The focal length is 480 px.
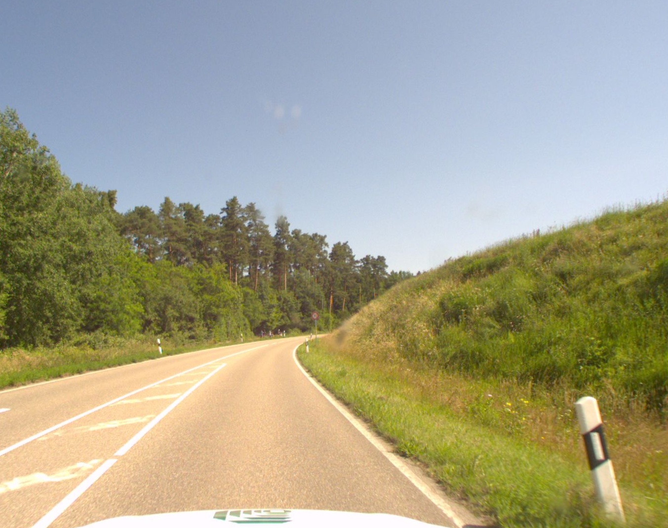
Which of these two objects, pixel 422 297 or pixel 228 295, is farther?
pixel 228 295

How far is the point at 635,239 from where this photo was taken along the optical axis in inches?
741

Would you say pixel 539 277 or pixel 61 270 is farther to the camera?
pixel 61 270

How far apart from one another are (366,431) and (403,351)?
16547 millimetres

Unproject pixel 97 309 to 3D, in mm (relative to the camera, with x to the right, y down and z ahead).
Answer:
(-20759, 3823, 38792)

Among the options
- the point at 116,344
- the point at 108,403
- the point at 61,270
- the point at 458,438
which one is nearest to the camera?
the point at 458,438

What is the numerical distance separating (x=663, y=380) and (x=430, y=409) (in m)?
5.57

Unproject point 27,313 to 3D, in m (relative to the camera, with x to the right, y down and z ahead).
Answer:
(-17.23, 2.57, 24.13)

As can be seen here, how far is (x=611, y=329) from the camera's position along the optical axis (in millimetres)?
14510

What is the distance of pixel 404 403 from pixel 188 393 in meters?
5.14

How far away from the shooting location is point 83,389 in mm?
11383

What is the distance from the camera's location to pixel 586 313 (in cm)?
1643

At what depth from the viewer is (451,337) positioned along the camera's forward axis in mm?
20540

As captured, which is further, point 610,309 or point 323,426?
point 610,309

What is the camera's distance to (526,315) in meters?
18.1

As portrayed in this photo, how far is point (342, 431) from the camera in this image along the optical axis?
23.0 ft

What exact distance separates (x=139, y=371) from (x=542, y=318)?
1456 centimetres

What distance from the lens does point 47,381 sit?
1320 cm

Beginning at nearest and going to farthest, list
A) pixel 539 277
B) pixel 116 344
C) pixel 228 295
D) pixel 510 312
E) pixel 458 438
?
pixel 458 438 → pixel 510 312 → pixel 539 277 → pixel 116 344 → pixel 228 295

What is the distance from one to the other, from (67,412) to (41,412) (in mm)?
501

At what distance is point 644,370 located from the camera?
1211 cm

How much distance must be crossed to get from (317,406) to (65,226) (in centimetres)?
2730

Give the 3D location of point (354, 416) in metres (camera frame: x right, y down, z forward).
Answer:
(0.31, 2.67, 8.44)
